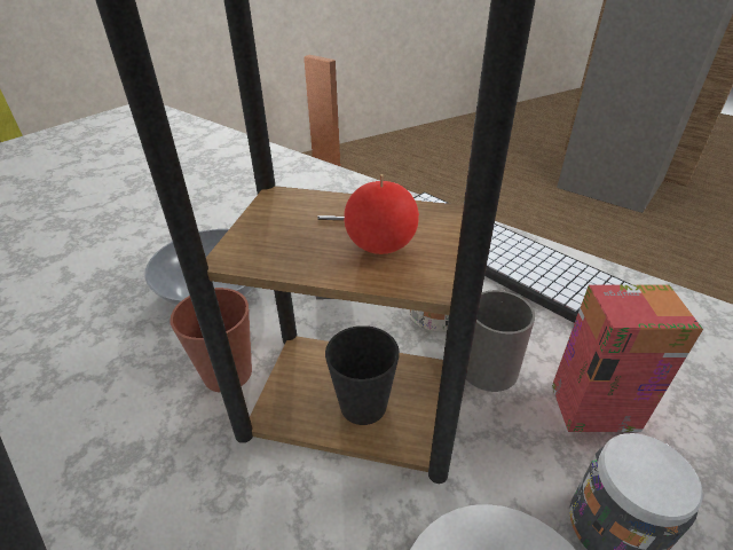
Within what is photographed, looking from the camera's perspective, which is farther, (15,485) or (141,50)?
(141,50)

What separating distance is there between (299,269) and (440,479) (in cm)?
27.2

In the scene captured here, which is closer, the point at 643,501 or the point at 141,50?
the point at 141,50

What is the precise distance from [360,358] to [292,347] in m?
0.12

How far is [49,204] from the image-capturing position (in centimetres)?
96.8

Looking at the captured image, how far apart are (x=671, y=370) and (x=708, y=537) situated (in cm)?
15.8

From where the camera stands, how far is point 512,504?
0.48 m

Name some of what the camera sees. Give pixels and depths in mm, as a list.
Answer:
- box [622, 356]: 466 mm
- mug [499, 347]: 543 mm
- cup [362, 362]: 564 mm
- jar [636, 496]: 384 mm

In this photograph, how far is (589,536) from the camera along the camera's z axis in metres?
0.43

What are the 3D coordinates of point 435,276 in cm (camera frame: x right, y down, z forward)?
(5.6, 0.1, 38.8)

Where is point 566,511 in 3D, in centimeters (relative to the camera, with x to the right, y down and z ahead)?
(20.0, 23.6, 47.6)

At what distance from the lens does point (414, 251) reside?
0.41 meters

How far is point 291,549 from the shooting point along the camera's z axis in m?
0.45

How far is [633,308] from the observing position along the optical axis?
1.518 feet

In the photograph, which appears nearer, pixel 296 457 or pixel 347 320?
pixel 296 457

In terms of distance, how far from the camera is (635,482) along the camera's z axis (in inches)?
15.46

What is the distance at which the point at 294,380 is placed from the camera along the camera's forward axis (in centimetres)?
59.5

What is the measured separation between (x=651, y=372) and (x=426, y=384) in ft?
0.79
